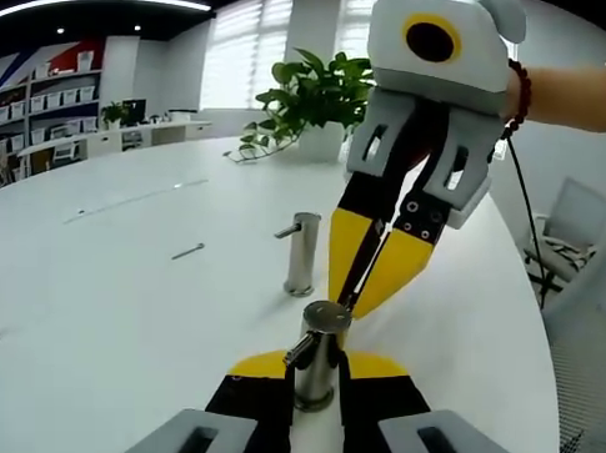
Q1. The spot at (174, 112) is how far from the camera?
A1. ~3.168 metres

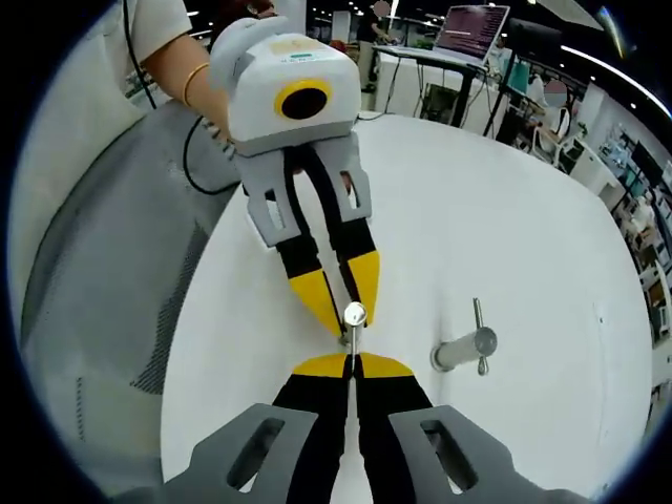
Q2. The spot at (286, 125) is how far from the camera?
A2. ~0.101 metres

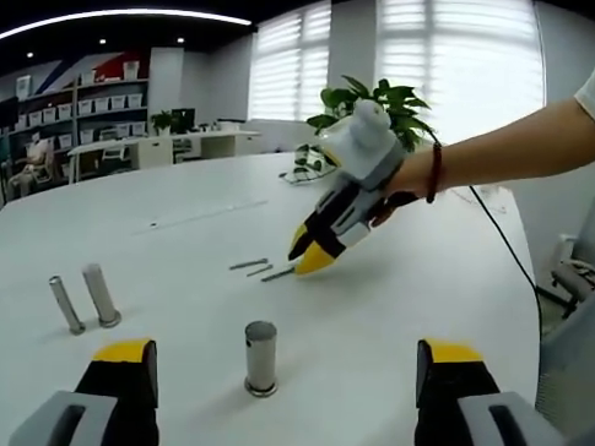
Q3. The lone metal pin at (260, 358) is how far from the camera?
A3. ~0.145 metres

